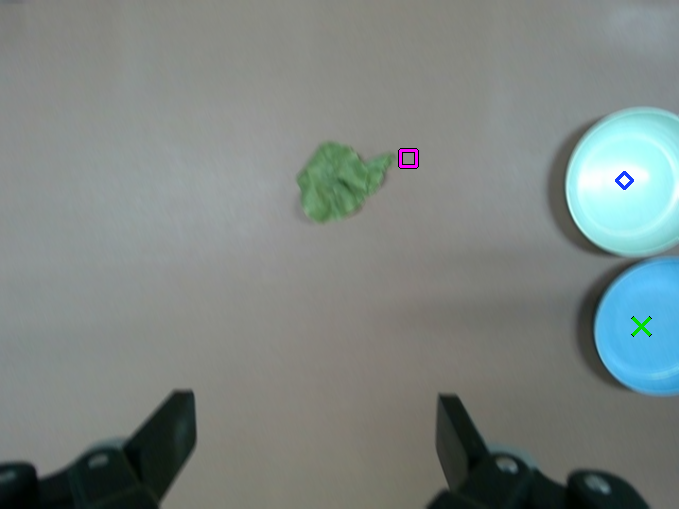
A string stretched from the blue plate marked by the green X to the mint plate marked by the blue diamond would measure 210 millimetres.
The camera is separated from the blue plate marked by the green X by 587 millimetres.
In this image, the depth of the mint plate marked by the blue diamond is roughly 571 millimetres.
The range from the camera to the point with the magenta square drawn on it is 579 millimetres.
